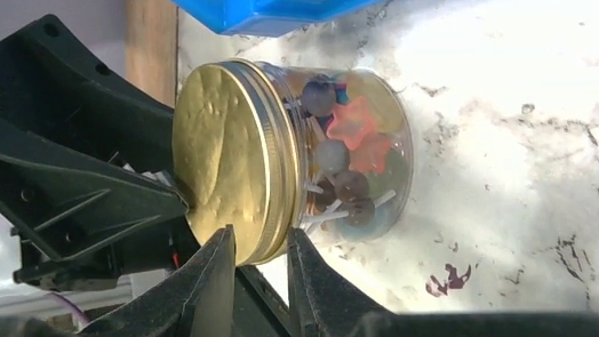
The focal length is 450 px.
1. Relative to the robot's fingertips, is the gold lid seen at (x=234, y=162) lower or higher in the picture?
higher
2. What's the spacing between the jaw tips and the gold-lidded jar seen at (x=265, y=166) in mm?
24
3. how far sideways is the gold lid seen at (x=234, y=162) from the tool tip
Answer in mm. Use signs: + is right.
-10
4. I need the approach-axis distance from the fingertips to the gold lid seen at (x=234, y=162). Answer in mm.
32
